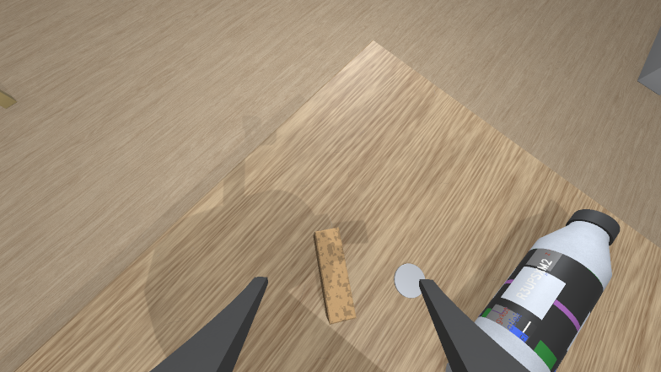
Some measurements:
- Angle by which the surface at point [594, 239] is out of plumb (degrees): 62 deg
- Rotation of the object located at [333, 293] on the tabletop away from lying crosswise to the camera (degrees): 79 deg
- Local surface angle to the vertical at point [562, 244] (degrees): 35 deg
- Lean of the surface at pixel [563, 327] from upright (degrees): 84 deg
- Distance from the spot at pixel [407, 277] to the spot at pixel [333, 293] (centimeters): 7.0 cm
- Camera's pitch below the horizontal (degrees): 72 deg
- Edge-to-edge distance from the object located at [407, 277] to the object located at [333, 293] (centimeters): 4.0 cm
